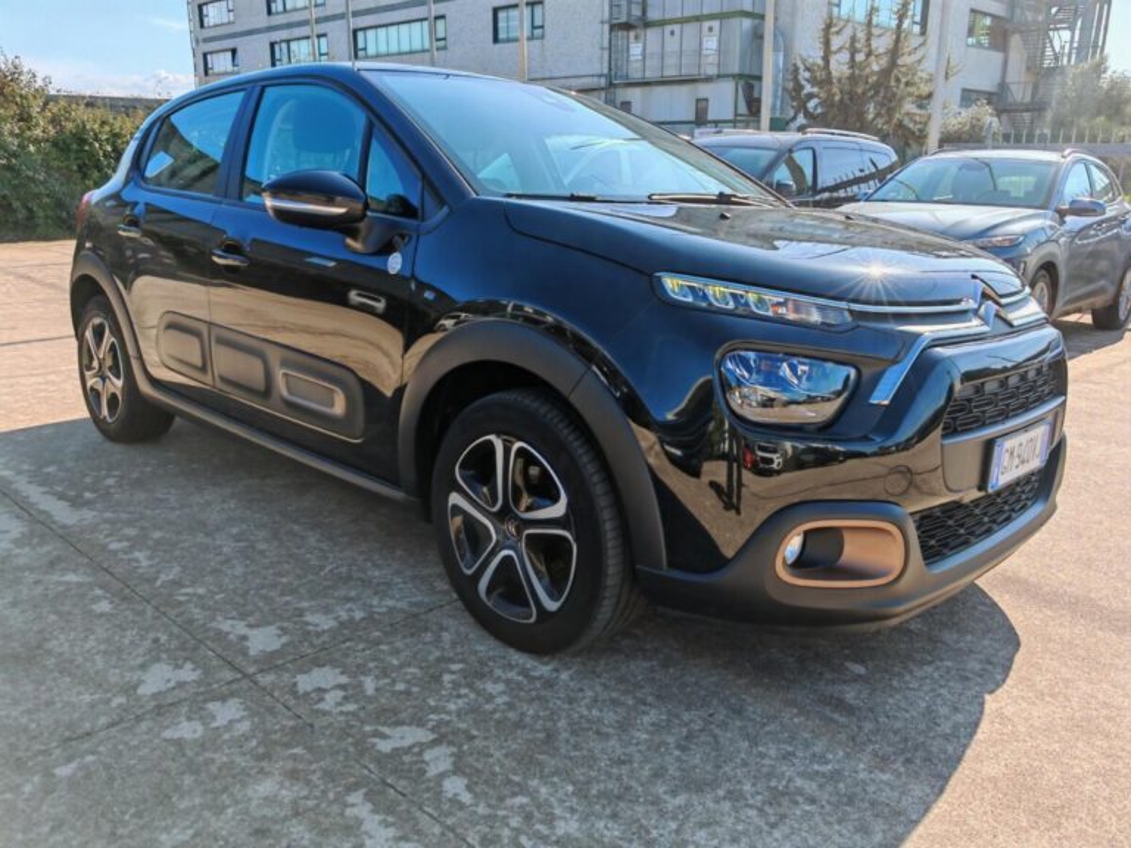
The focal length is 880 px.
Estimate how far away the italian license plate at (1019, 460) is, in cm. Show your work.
Endpoints: (1049, 420), (988, 490)
Actual span ≈ 21.0 cm
Span in pixels = sqrt((1049 - 988)^2 + (490 - 420)^2) = 93 px
Depth = focal length * actual span / span in pixels = 880 * 21.0 / 93 = 198.7 cm
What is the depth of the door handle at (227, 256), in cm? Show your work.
Endpoints: (210, 256), (249, 259)
Actual span ≈ 11.7 cm
Span in pixels = sqrt((249 - 210)^2 + (259 - 256)^2) = 39 px
Depth = focal length * actual span / span in pixels = 880 * 11.7 / 39 = 264.0 cm
